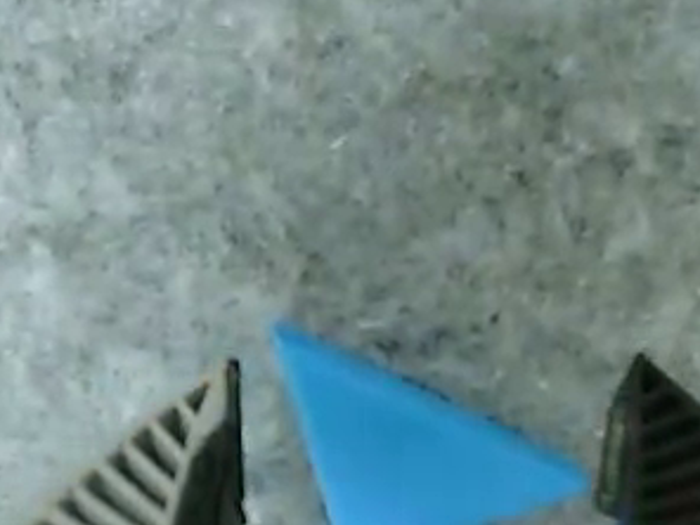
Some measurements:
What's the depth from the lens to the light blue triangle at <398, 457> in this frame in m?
0.137 meters
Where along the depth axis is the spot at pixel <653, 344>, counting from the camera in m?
0.148 meters
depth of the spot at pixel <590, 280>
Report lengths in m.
0.147 meters
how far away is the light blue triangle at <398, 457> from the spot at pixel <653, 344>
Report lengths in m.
0.040 meters
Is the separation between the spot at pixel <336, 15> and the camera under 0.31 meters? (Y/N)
Y
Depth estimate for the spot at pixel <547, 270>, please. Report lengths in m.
0.146 meters
